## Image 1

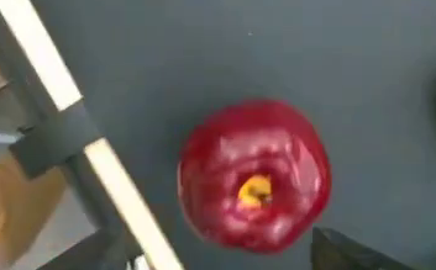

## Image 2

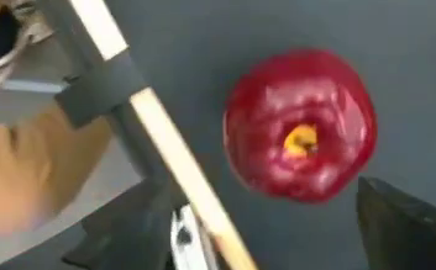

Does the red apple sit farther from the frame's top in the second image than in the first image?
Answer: no
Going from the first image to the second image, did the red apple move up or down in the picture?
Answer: up
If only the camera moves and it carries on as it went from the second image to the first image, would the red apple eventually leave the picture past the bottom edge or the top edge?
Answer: the bottom edge
